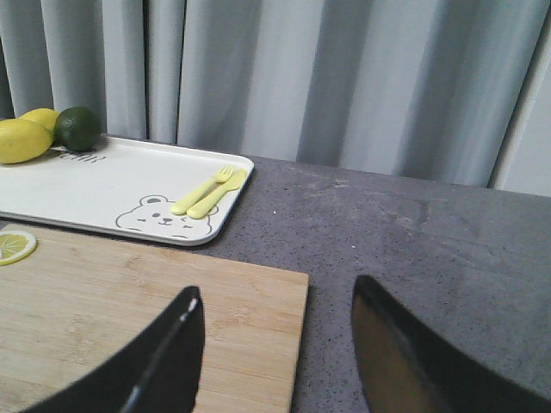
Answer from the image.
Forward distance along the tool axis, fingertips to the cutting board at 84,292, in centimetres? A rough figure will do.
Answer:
22 cm
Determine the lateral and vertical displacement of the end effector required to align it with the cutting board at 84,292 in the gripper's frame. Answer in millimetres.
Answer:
Left: 169 mm, down: 139 mm
